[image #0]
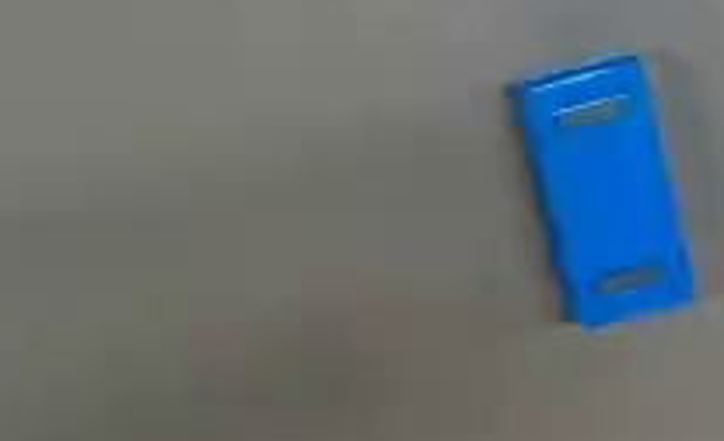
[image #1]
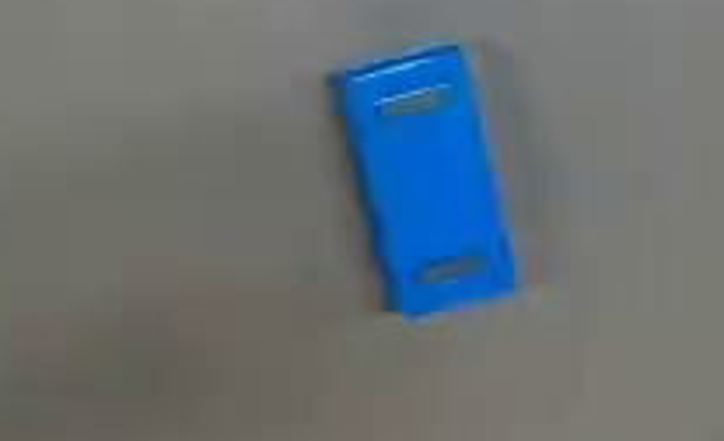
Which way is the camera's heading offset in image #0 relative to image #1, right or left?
left
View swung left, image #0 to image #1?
no
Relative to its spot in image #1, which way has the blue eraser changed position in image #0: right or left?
right
